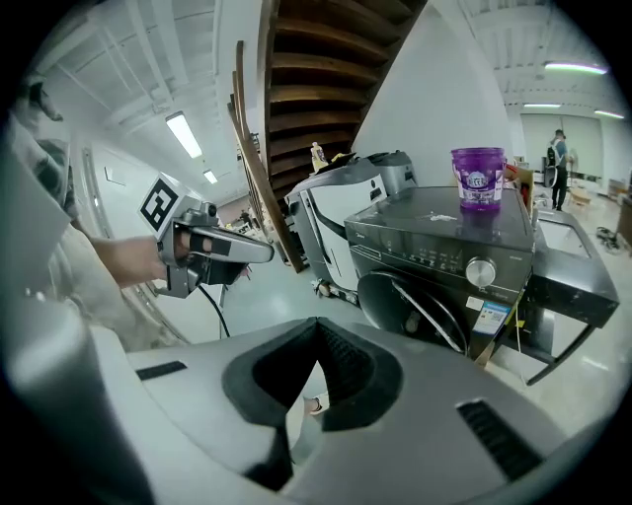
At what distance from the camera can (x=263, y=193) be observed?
1743 millimetres

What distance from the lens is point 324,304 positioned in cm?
146.2

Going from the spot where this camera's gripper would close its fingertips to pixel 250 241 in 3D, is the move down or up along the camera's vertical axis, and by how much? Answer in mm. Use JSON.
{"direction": "up", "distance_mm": 59}

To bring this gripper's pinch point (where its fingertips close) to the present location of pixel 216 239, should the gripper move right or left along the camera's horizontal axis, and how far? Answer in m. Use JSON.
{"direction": "left", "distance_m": 0.118}

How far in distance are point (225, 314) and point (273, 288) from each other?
0.762 m

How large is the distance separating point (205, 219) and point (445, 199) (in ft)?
2.486

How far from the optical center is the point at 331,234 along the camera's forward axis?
40.10 inches

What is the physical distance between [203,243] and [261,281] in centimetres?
234.5

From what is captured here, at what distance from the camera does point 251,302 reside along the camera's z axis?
73.23 inches

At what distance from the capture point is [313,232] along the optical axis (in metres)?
1.141

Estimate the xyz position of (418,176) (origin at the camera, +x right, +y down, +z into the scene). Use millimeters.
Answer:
(1126, -792, 1408)

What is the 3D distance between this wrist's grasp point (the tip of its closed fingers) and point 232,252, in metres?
0.126

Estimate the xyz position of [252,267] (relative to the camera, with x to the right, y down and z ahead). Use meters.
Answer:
(-1.349, 0.444, 2.890)

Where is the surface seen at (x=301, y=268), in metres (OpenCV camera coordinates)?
(-0.249, 0.340, 2.213)

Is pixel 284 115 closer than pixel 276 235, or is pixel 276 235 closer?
pixel 284 115

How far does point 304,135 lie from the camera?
5.148 feet

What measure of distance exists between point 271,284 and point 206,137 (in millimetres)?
2957

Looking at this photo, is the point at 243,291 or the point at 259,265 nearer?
the point at 243,291

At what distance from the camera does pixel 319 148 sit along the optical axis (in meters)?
1.041

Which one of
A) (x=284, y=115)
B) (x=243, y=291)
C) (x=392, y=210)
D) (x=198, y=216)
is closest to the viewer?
(x=198, y=216)

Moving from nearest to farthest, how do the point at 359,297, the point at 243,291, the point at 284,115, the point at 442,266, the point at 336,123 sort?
the point at 442,266
the point at 359,297
the point at 284,115
the point at 336,123
the point at 243,291

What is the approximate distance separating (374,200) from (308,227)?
1.740ft

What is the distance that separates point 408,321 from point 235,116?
2461 millimetres

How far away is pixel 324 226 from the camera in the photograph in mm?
1026

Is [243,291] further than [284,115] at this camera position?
Yes

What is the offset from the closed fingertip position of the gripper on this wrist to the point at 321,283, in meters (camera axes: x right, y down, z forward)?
(0.040, 0.338, 1.421)

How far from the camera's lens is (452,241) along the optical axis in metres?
0.277
